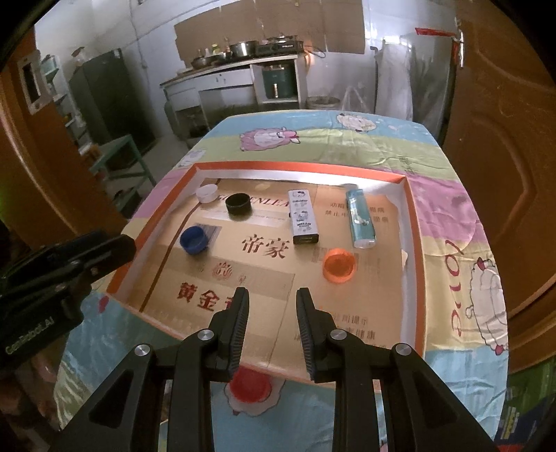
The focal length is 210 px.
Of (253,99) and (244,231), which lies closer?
(244,231)

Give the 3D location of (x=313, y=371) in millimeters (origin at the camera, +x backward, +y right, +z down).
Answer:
(-66, 14, 48)

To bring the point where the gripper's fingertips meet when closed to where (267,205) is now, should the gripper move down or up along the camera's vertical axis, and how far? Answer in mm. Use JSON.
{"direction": "up", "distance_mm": 75}

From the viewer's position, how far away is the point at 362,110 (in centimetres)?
99.8

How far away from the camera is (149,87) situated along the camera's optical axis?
5.838 feet

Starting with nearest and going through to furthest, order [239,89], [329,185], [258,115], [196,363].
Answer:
[196,363]
[329,185]
[258,115]
[239,89]

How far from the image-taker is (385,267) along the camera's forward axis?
182mm

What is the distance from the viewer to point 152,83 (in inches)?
68.65

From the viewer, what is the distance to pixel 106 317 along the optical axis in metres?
0.190

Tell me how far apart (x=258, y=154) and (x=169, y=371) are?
347 mm

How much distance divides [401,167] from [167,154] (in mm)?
2230

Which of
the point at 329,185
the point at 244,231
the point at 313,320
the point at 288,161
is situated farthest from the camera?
the point at 288,161

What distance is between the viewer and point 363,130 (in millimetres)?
369

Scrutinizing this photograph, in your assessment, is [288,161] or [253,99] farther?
[253,99]

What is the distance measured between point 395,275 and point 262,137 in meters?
0.349

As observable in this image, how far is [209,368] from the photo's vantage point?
0.207 ft

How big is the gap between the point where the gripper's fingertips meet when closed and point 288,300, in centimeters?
5.5

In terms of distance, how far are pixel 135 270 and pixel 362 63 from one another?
2048 millimetres

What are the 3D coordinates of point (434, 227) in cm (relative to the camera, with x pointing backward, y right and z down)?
(-20.4, 19.1, -1.2)

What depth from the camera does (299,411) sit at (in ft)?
0.398

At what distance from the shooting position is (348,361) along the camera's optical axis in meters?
0.061

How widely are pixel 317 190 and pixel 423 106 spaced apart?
1.405 m

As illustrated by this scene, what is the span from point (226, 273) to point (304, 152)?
236 mm

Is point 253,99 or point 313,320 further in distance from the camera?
point 253,99

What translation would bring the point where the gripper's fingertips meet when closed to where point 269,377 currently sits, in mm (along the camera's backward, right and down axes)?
(-13, -5, 72)

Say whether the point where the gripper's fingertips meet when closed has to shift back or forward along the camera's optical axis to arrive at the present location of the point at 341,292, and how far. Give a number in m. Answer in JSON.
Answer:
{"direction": "forward", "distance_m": 0.047}

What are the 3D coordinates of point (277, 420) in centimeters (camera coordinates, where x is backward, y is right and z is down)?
(-11.9, 0.3, 13.9)
